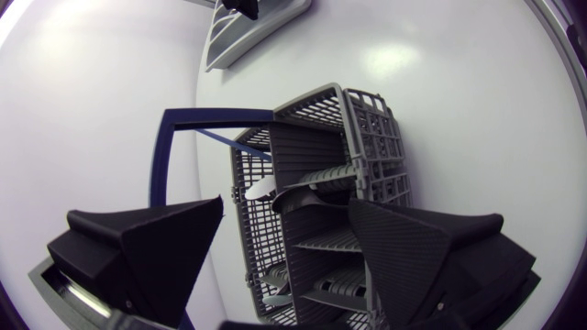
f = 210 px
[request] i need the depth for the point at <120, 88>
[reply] 56.8 cm
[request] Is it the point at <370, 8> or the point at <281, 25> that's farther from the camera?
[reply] the point at <281, 25>
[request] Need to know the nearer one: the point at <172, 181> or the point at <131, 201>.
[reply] the point at <131, 201>
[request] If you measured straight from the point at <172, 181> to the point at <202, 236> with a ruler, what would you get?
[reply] 64.5 cm
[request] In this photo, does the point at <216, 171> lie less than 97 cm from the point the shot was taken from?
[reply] yes
